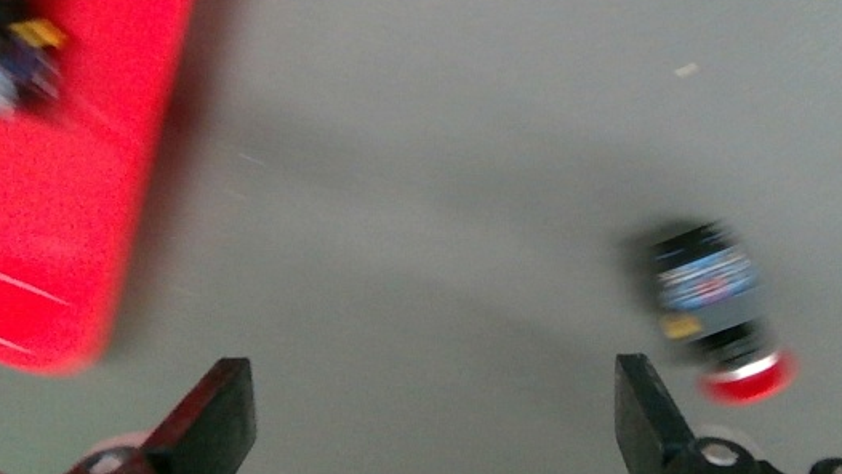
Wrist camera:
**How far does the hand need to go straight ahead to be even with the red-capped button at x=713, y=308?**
That'd be 11.1 cm.

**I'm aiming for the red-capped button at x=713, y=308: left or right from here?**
Right.

